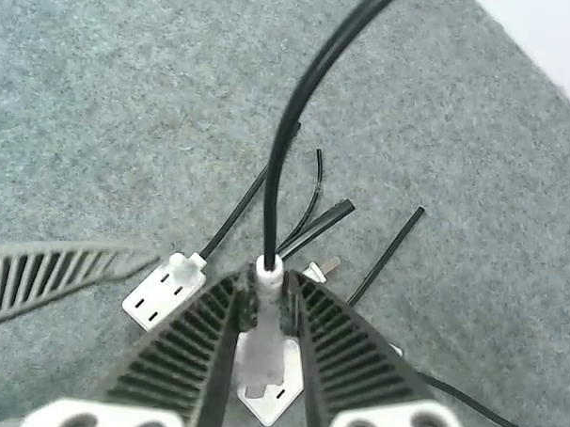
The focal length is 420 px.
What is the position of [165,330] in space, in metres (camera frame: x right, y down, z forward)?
(-0.028, 0.027, 0.099)

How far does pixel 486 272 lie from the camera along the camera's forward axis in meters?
0.322

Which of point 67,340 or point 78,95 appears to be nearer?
point 67,340

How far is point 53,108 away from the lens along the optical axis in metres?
0.313

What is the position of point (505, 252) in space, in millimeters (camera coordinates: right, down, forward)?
(172, 31, 328)

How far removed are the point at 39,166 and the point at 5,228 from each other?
0.153 ft

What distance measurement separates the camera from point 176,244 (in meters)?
0.301

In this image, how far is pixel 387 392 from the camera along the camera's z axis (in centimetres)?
8.3

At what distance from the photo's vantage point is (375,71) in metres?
0.354

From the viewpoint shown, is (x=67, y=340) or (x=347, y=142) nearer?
(x=67, y=340)

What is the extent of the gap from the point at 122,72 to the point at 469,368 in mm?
337

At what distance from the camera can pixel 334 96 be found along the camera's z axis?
1.126 feet

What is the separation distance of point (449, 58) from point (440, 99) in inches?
1.61

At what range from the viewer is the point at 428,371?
0.300m

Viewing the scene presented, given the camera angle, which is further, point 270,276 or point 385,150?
point 385,150

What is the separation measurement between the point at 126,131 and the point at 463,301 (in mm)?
279

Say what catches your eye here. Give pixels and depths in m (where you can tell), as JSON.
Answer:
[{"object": "white outlet socket", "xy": [269, 403], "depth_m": 0.268}, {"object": "loose plug", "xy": [318, 267], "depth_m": 0.291}, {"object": "white two-prong plug", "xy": [261, 346]}]

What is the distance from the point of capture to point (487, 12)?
15.05 inches
